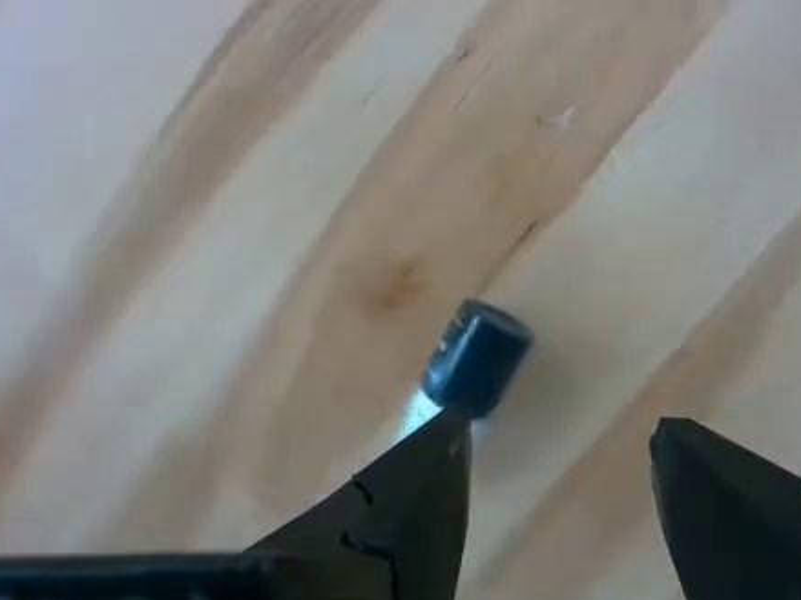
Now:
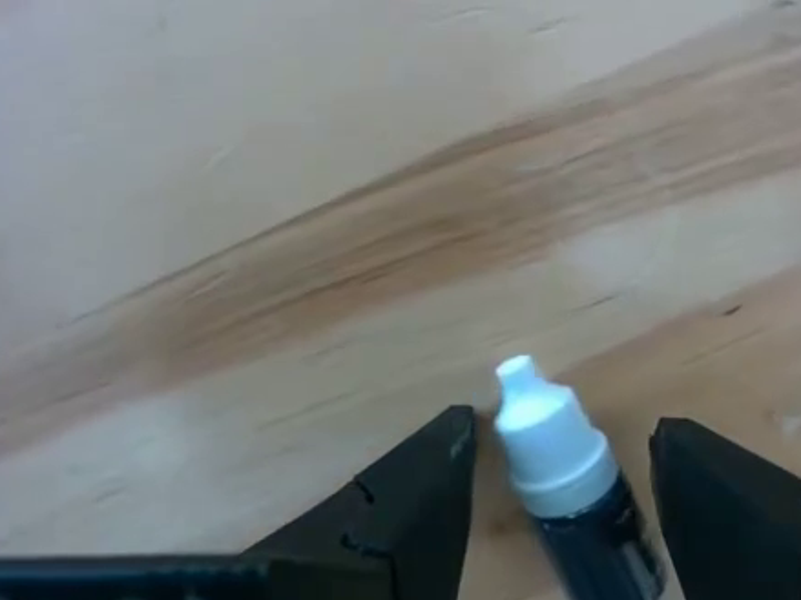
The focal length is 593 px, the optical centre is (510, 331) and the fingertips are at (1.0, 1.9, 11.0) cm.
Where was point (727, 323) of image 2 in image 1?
[468, 65]
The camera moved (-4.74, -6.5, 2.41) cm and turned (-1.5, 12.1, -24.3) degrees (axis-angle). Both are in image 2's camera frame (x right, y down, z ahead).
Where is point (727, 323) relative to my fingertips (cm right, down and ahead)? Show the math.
Same point in image 1: (468, 65)
Lens distortion: small
Without the rotation = (468, 65) rotated by (1.5, -12.1, 24.3) degrees = (463, 22)
Shift in y = 22 − 323 = -301 px
Pixels from centre = 22 − 331 = -309 px
Depth = (focal length × move down − pixels from centre × move ahead) ÷ shift = (593 × (-6.5) − (-309) × 2.41) ÷ (-301) = (-3854.5 − (-744.69)) ÷ (-301) = -3109.81 ÷ (-301) = 10.3 cm
Right of the camera = (x − centre x) × depth ÷ focal length = (727 − 510) × 10.3 ÷ 593 = 3.8 cm
Down from the camera = (y − centre y) × depth ÷ focal length = (323 − 331) × 10.3 ÷ 593 = -0.1 cm
Offset = (right, down, depth) − fingertips = (3.8, -0.1, 10.3) − (1.0, 1.9, 11.0) = (2.8, -2.0, -0.7) cm
Between the fingers? no
